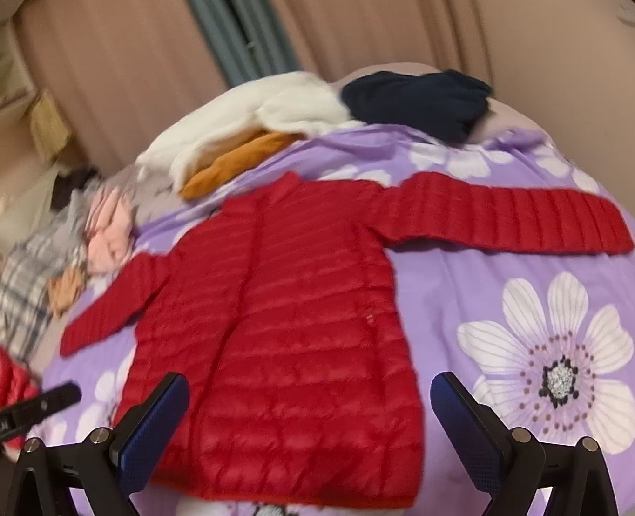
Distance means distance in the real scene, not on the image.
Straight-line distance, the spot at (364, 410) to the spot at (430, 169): 38 centimeters.
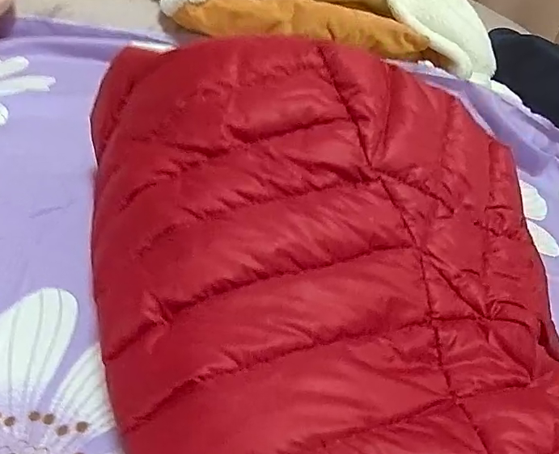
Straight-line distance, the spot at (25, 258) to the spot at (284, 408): 21 centimeters.
